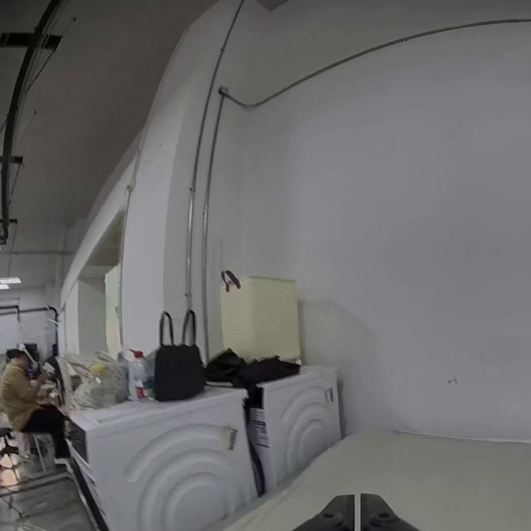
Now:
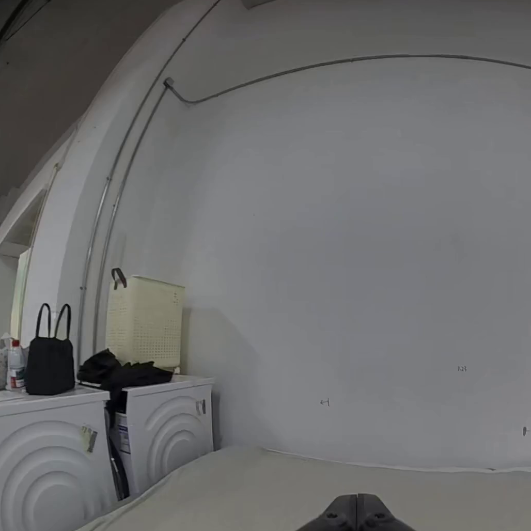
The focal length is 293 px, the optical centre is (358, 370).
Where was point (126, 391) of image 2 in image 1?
[261, 386]
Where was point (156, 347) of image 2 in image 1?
[277, 342]
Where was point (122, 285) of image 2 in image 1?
[235, 287]
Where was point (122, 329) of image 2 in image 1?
[241, 329]
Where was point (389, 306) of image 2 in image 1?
[507, 281]
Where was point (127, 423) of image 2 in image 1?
[265, 418]
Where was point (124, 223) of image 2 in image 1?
[217, 229]
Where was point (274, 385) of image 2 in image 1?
[399, 368]
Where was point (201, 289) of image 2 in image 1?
[311, 281]
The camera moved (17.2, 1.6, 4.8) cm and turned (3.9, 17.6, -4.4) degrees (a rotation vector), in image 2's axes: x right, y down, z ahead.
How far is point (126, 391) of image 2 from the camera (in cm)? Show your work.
Same point in image 1: (261, 386)
Lens distortion: too large to triangulate
Depth by eye ≈ 85.6 cm
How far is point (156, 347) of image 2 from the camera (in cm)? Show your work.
Same point in image 1: (277, 342)
Lens distortion: too large to triangulate
Depth by eye ≈ 124.7 cm
